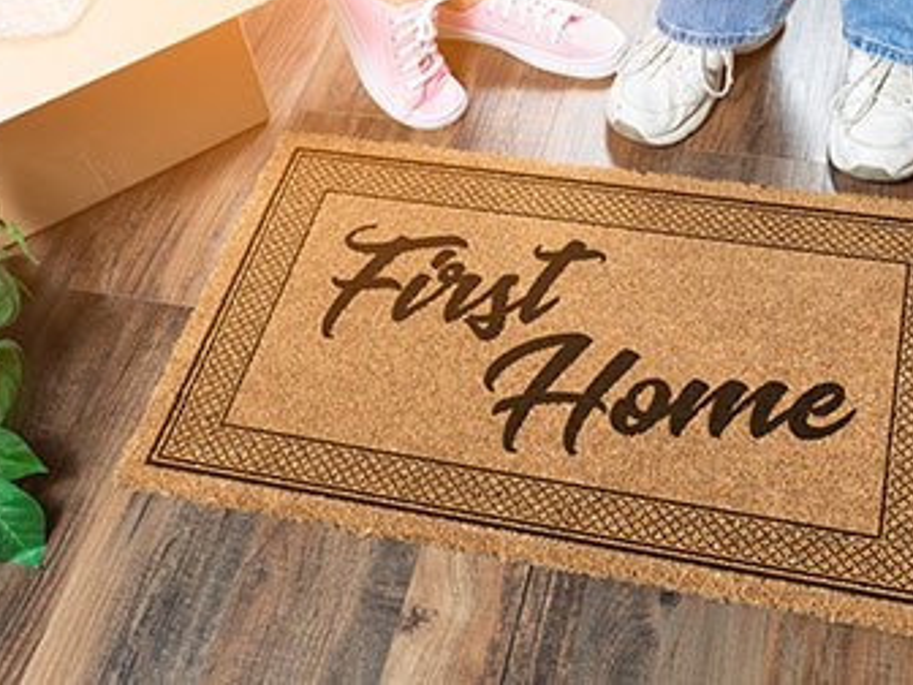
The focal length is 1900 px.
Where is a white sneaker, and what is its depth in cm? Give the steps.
Position in the image: (667, 88)
Opposite edges: (610, 123), (732, 53)
Size in pixels = sqrt((732 - 610)^2 + (123 - 53)^2) = 141 px
Actual size: about 14.4 cm
Distance from the camera = focal length * actual size / size in pixels = 1900 * 14.4 / 141 = 194.0 cm
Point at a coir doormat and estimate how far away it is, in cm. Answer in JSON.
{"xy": [596, 373], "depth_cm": 176.4}
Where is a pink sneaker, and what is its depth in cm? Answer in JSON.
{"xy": [384, 31], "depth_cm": 196.7}
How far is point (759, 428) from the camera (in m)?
1.715
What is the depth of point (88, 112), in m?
1.874
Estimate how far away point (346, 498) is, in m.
1.706
